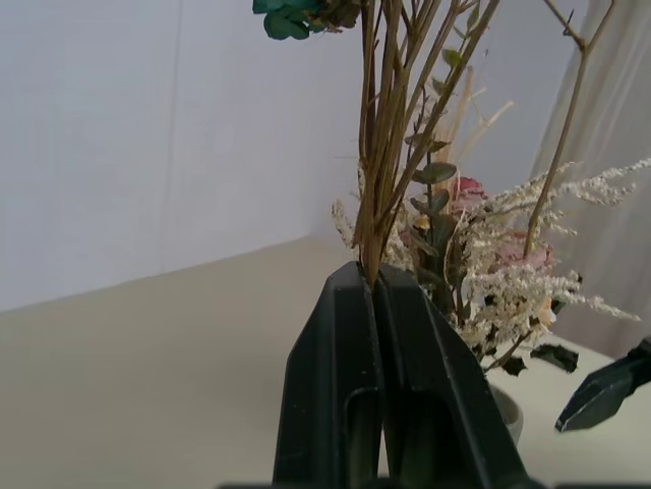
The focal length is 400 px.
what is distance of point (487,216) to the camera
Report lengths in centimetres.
20.2 centimeters

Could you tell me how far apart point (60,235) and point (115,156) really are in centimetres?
12.1 centimeters

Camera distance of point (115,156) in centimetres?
51.8 centimeters

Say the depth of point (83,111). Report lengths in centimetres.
47.0 centimeters

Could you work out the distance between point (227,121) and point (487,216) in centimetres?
53.7 centimeters

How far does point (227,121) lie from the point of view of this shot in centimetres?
64.5 centimeters

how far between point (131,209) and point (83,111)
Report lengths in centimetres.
14.2 centimeters

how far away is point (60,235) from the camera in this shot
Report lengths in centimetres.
49.3 centimeters

